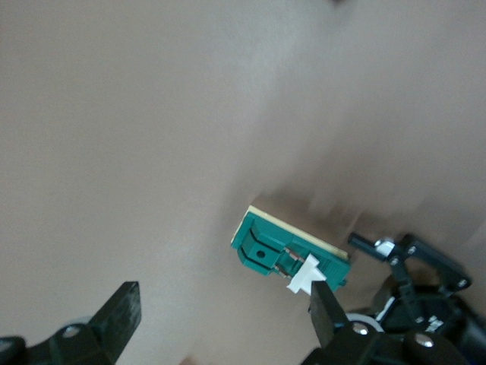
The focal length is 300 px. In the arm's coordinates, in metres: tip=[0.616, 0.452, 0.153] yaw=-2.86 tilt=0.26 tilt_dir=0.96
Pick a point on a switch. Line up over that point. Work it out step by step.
Switch: pixel (276, 249)
Going straight down, the gripper lands at: (263, 199)
Gap right in the picture ≈ 0.018 m
Gap up in the picture ≈ -0.033 m
Picture right, in the arm's axes = (cos(yaw), sin(yaw)) = (cos(-2.86), sin(-2.86)) = (-0.961, -0.278)
Picture up, in the arm's axes = (-sin(yaw), cos(yaw)) = (0.278, -0.961)
Move = gap right × picture right + gap up × picture up = 0.018 × (-0.961, -0.278) + (-0.033) × (0.278, -0.961) = (-0.026, 0.027) m
New position = tip + move = (0.616, 0.452) + (-0.026, 0.027) = (0.590, 0.479) m
Distance to move = √((-0.026)² + 0.027²) = 0.037 m
Lined up already (within 0.02 m)? 0.037 ≥ 0.02, so no
